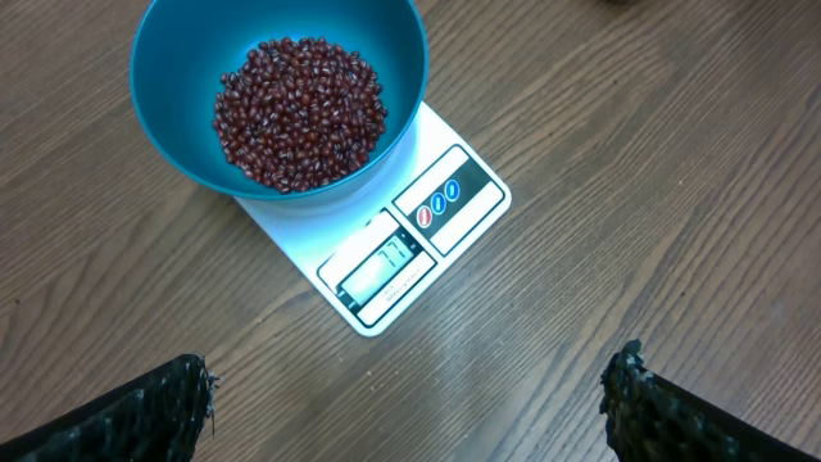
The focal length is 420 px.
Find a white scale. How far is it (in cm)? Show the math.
Location: (372, 236)
Edge pixels: (302, 271), (455, 132)
Span in pixels = √((455 - 302)² + (271 - 132)²) = 207 px
Actual span ≈ 15.2 cm
Distance = focal length × actual span / span in pixels = 420 × 15.2 / 207 = 30.8 cm
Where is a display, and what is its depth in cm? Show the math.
Location: (389, 258)
Edge pixels: (351, 296), (403, 244)
Span in pixels = √((403 - 351)² + (296 - 244)²) = 74 px
Actual span ≈ 5.1 cm
Distance = focal length × actual span / span in pixels = 420 × 5.1 / 74 = 28.9 cm
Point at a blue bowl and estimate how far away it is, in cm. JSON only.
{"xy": [198, 34], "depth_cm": 26.9}
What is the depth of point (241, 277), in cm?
30.9
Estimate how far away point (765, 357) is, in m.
0.31
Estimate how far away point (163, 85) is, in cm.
25.0
